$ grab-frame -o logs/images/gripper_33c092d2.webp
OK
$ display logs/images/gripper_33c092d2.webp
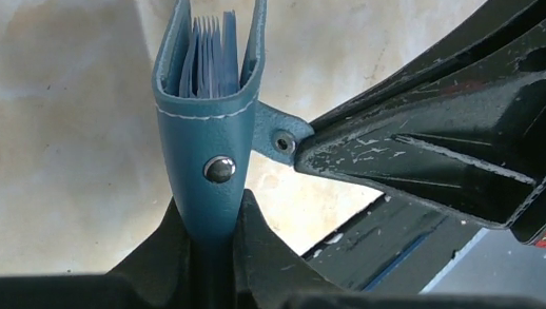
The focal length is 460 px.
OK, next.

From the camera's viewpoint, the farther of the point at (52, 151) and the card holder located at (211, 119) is the point at (52, 151).
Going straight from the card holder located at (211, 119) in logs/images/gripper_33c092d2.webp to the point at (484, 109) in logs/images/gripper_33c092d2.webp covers 109 millimetres.
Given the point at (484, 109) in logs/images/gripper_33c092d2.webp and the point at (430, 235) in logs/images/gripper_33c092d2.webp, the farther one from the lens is the point at (430, 235) in logs/images/gripper_33c092d2.webp.
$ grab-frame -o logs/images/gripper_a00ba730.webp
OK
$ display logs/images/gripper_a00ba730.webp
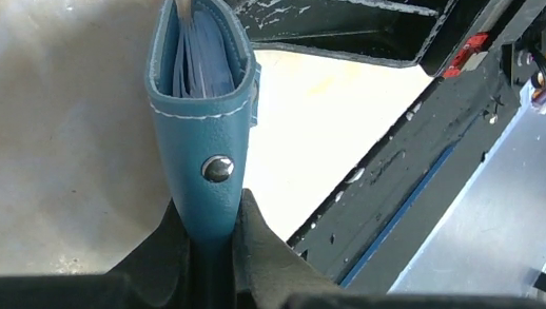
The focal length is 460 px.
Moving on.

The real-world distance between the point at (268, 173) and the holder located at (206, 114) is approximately 134 millimetres.
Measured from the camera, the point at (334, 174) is 259 millimetres away.
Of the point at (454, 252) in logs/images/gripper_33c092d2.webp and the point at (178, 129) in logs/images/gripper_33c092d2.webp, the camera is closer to the point at (178, 129) in logs/images/gripper_33c092d2.webp.
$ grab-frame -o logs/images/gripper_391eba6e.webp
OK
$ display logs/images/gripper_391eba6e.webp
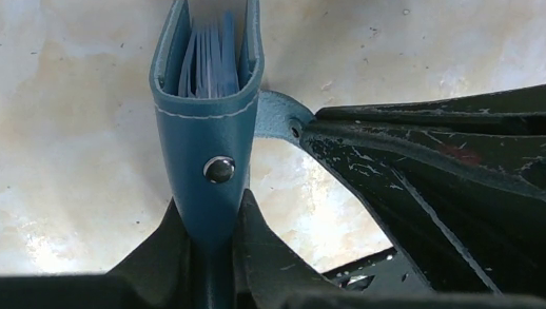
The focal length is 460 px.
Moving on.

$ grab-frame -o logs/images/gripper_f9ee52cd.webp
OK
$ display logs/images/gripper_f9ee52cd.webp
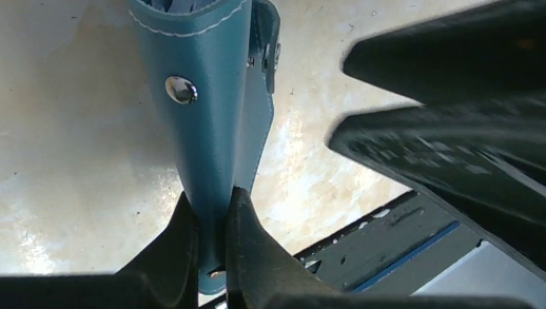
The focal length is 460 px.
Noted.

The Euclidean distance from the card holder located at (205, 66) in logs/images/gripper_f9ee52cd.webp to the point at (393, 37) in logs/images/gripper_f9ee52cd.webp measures 67 millimetres.
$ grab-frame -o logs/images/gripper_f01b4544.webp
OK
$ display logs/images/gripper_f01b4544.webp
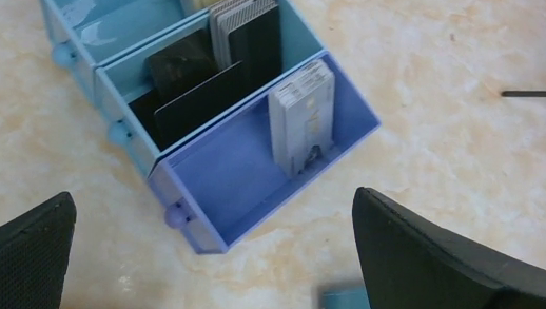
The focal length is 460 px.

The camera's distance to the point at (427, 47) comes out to 506 millimetres.
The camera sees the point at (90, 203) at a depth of 344 millimetres.
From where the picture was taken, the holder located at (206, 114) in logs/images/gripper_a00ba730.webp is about 85 millimetres away.
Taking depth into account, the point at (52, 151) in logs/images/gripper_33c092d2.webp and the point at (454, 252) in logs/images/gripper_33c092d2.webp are 384 millimetres apart.
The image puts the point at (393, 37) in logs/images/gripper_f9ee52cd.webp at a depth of 130 millimetres.
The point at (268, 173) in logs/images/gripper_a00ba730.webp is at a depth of 217 millimetres.
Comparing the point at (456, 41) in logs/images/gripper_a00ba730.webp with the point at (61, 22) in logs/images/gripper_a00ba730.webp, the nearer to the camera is the point at (61, 22) in logs/images/gripper_a00ba730.webp.
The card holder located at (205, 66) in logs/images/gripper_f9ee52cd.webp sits 83 millimetres from the camera.
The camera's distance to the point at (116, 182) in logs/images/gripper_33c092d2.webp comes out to 188 millimetres.
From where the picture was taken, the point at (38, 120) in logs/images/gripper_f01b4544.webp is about 345 millimetres away.
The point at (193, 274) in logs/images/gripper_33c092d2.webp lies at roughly 104 millimetres from the camera.
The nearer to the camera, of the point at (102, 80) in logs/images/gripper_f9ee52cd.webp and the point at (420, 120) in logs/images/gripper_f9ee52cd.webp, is the point at (420, 120) in logs/images/gripper_f9ee52cd.webp.
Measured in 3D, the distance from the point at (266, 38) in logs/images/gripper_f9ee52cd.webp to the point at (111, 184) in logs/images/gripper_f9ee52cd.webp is 77 millimetres.
